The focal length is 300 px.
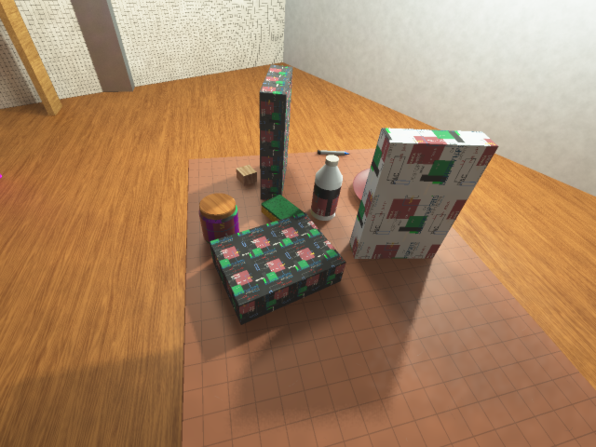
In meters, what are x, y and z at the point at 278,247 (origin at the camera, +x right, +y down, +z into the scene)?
(-0.039, 0.048, 0.606)

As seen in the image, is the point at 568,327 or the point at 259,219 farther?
the point at 568,327

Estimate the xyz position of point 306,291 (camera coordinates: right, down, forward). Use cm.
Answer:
(1.7, 13.5, 59.0)

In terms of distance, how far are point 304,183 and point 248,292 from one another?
44.6 cm

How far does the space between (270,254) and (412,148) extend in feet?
1.049

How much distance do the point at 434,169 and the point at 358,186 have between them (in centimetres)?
34.6

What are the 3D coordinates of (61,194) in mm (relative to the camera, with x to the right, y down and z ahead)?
(-1364, -170, 1734)

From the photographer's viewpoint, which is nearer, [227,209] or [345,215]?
[227,209]

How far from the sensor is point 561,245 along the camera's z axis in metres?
1.740

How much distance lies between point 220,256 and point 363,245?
0.994 feet

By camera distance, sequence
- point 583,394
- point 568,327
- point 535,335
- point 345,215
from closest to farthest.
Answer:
point 583,394, point 535,335, point 345,215, point 568,327

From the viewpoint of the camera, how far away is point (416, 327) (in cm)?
57.0

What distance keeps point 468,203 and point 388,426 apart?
186.8 cm

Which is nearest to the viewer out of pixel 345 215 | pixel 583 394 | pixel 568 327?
pixel 583 394

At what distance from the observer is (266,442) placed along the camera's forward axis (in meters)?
0.422

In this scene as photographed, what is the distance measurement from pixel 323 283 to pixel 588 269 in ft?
5.974

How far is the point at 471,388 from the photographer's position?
0.496 metres

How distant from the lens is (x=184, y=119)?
2541 mm

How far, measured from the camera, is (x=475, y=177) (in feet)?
1.800

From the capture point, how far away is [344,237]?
0.734 metres

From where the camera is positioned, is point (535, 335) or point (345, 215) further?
point (345, 215)

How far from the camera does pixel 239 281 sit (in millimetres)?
538

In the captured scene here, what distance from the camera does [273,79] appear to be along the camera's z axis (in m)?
0.683
